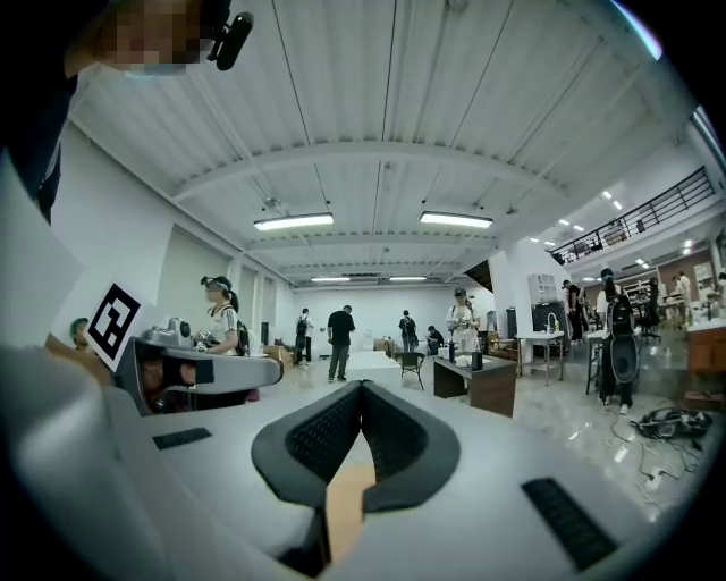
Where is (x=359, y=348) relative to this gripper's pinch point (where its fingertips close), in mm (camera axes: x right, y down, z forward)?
(-102, 1549, 4661)

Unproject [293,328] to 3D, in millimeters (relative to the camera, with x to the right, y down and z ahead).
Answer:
(-2113, 1063, 4892)

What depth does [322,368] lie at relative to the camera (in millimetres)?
4142

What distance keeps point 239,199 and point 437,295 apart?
17.478 feet

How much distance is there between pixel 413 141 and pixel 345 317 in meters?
2.852

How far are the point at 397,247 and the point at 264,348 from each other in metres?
3.850

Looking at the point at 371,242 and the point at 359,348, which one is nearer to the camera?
the point at 371,242

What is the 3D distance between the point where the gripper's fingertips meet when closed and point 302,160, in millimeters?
1900

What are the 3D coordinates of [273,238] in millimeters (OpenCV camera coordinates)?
(-1779, -1097, 3090)

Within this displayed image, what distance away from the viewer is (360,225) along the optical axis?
2903 mm

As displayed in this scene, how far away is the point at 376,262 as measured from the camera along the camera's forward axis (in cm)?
459.0

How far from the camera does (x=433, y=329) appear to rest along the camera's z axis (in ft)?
16.524

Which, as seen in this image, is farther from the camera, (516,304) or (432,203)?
(516,304)

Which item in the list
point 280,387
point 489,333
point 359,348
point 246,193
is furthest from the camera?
point 359,348

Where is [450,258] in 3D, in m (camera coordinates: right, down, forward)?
(2.412, -0.970, 4.295)

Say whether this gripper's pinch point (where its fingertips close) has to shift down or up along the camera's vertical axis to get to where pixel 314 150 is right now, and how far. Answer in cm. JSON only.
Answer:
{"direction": "up", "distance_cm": 144.0}

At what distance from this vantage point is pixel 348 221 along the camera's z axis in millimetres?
2773

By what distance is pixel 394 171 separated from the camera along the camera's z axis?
1.747 meters

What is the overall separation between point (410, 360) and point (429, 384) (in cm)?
71.1

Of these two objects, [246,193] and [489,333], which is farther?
[489,333]

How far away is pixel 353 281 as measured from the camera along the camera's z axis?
16.291 feet

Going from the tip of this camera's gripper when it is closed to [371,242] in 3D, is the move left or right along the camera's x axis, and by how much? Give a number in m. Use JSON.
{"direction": "right", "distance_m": 0.174}

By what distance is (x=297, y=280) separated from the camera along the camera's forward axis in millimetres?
4815

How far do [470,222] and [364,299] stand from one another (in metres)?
3.418

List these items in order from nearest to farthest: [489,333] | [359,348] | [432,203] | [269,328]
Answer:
[432,203]
[489,333]
[269,328]
[359,348]

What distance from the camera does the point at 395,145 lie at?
1.332 metres

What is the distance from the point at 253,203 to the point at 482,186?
3.244 metres
